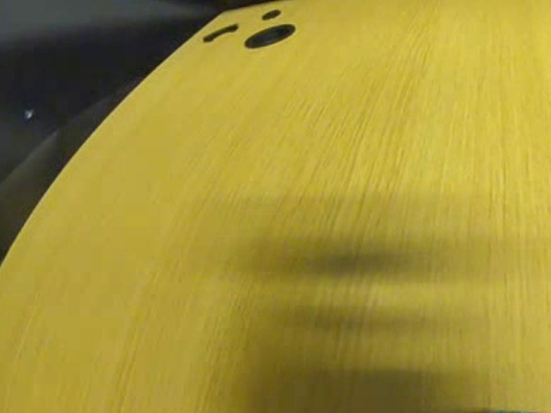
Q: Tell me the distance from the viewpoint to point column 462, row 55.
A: 0.29 meters
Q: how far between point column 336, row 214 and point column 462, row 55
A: 0.18 meters
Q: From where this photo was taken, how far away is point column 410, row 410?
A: 0.14 meters
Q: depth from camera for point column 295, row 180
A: 0.25 meters
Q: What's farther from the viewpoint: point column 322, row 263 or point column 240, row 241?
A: point column 240, row 241
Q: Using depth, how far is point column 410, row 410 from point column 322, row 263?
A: 0.08 meters
